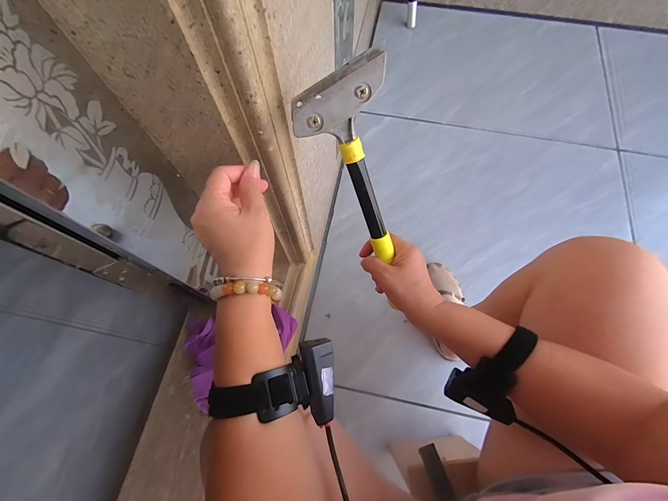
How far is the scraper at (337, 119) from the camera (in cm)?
31.4
